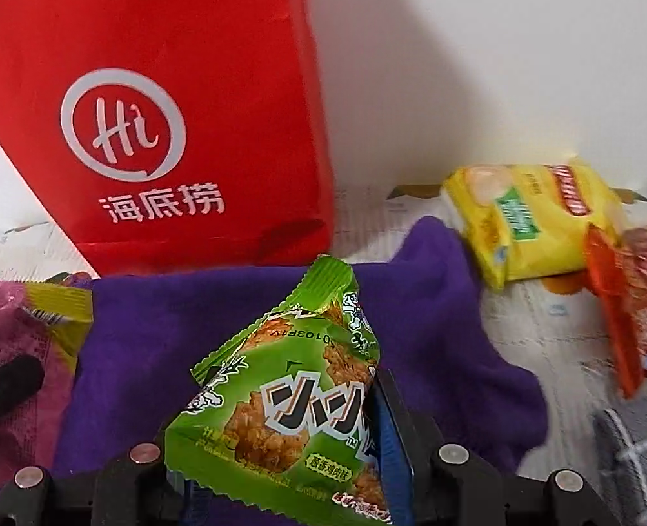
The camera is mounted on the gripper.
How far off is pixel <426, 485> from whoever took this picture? 6.9 cm.
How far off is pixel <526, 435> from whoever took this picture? 17.9 cm.
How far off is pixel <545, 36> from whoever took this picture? 26.7 cm.
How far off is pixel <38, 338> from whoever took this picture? 15.1 cm.
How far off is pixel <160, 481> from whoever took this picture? 6.9 cm.
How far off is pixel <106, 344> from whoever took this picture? 27.9 cm.
